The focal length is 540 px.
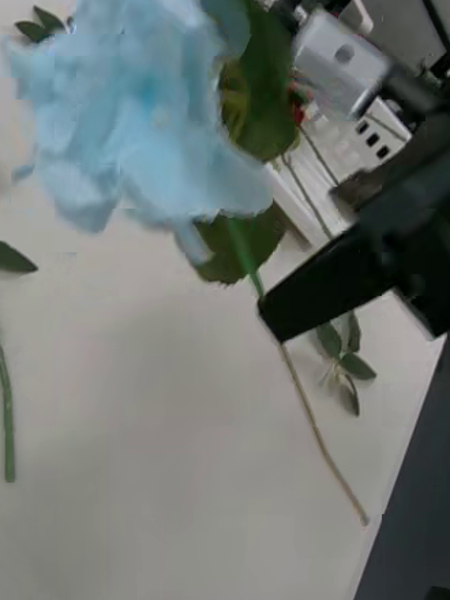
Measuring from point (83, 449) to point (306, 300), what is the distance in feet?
0.700

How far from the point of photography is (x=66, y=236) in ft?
1.544

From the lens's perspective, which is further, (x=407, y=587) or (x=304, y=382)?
(x=407, y=587)

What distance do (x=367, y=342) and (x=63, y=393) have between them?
409 millimetres

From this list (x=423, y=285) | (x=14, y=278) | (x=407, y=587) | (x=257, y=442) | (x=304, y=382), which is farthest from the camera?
(x=407, y=587)

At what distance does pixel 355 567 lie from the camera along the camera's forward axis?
459 millimetres

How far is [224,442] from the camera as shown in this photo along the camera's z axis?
0.450 meters

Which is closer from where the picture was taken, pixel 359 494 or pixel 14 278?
pixel 14 278

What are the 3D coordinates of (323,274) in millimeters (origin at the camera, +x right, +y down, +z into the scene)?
(42, -10, 233)

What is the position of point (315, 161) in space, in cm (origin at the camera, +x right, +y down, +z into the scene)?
(13.5, -20.7, 83.3)

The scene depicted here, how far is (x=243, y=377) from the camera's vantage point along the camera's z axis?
19.93 inches

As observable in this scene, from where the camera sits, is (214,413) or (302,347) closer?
(214,413)

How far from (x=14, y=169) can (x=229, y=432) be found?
302mm

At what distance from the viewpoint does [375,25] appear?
6.230 feet

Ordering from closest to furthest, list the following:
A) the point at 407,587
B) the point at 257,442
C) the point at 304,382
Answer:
1. the point at 257,442
2. the point at 304,382
3. the point at 407,587

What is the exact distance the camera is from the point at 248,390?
19.68 inches

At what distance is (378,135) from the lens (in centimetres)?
84.0

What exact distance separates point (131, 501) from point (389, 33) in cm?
195.2

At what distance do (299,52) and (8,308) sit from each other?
27.9 centimetres

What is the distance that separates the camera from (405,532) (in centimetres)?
167.0

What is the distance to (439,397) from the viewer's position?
2207 mm

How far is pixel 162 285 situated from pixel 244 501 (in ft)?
0.687

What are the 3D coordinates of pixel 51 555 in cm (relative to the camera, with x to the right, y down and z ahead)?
(-10.9, 16.1, 31.7)
